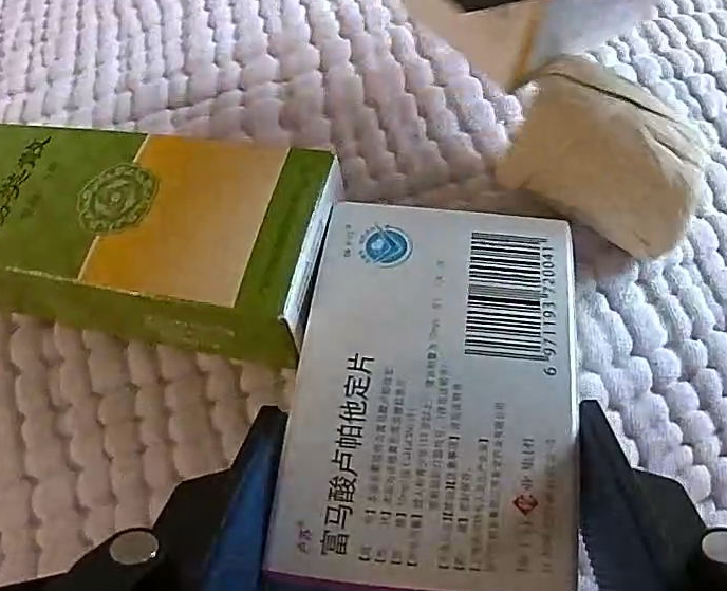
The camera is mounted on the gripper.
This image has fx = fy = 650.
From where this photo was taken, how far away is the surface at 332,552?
0.107 metres

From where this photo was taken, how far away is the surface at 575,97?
0.142 metres

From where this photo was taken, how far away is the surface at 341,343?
0.128 metres

